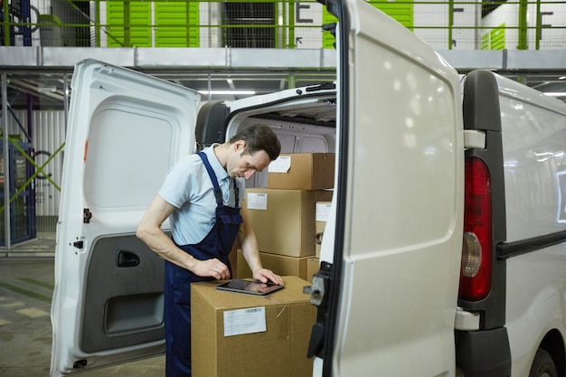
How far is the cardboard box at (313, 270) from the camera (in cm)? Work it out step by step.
Endpoints: (311, 257), (310, 282)
True size ≈ 14.4 cm
Size in pixels = √((311 − 310)² + (282 − 257)²) = 25 px
Focal length ≈ 460 px
Distance = focal length × true size ÷ size in pixels = 460 × 14.4 ÷ 25 = 265.0 cm
